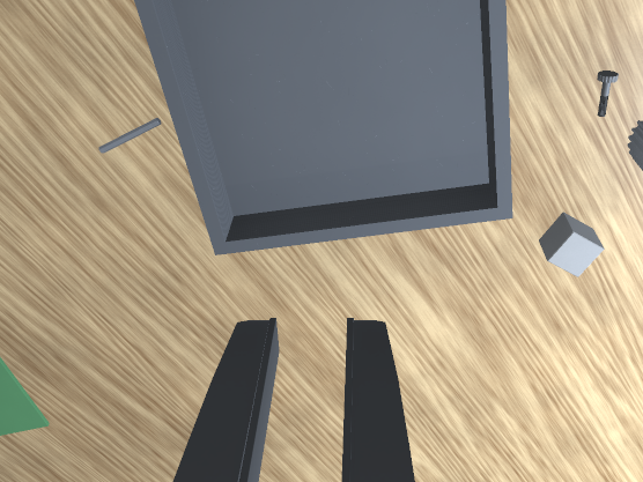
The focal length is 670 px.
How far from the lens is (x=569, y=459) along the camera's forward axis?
472 mm

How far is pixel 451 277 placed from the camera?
15.43 inches

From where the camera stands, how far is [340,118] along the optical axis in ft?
1.112

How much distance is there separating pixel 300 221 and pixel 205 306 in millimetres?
97

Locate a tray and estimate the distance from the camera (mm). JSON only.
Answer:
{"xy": [333, 95], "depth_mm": 333}

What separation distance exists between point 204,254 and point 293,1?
155 millimetres

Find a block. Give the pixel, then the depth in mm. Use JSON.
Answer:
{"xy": [570, 244], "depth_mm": 350}

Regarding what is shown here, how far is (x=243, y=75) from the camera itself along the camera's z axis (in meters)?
0.330

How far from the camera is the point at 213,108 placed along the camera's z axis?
34.0 cm

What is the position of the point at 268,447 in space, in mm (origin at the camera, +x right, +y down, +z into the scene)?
(-37, 148, 479)

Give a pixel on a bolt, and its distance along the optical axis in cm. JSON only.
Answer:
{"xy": [605, 89], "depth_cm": 31.9}

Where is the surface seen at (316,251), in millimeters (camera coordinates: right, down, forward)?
(-3, 6, 387)

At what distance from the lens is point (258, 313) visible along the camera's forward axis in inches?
16.29

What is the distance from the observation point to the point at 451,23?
31.0cm

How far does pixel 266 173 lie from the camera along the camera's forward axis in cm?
35.8
